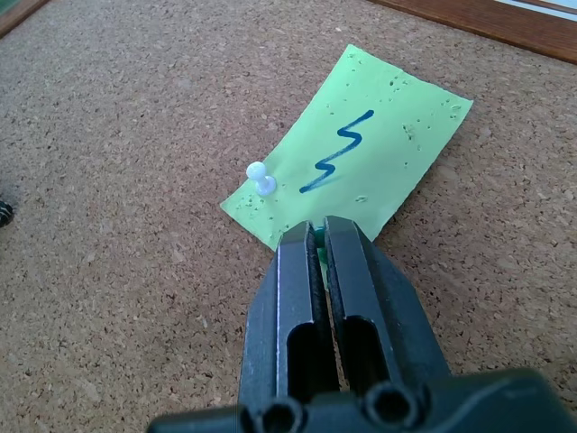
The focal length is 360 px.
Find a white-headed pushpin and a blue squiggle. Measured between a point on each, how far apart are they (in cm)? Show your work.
White-headed pushpin: at (260, 179), depth: about 12.7 cm
Blue squiggle: at (357, 140), depth: about 13.4 cm
Gap across the image: about 4.0 cm
Depth gap = 13.4 - 12.7 = 0.7 cm
Straight-line distance = sqrt(gap across the image^2 + depth gap^2) = sqrt(4.0^2 + 0.7^2) = 4.1 cm
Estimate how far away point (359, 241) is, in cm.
8.3
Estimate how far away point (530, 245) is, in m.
0.111
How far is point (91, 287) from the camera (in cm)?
13.0
